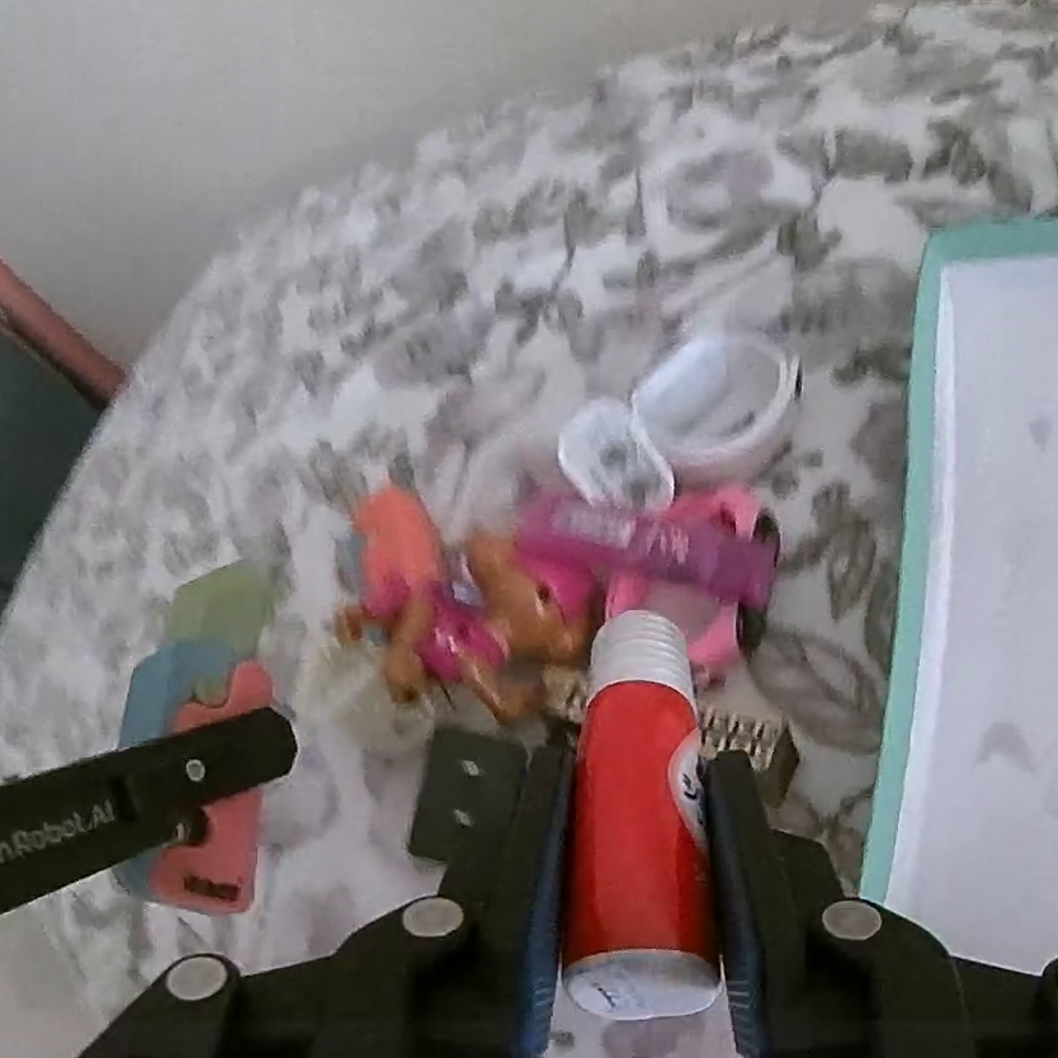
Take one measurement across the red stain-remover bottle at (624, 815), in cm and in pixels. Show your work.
True span: about 1.8 cm
Edge pixels: (574, 819), (702, 809)
Span in pixels = sqrt((702 - 574)^2 + (819 - 809)^2) = 128 px
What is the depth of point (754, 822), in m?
0.095
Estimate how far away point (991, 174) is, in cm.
27.0
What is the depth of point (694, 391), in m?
0.270
